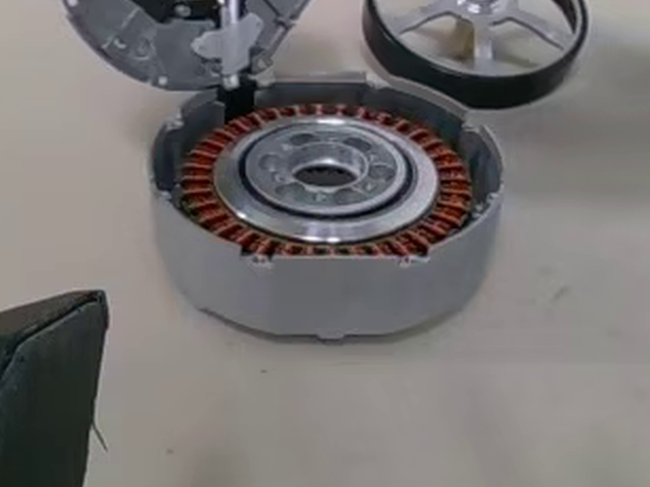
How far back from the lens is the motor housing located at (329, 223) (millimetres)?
176 mm
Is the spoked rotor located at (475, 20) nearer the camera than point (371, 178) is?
no
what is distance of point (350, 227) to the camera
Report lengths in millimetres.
176 mm
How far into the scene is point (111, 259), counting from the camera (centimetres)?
20.3 cm
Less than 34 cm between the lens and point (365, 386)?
yes
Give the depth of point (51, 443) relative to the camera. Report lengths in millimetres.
83 mm
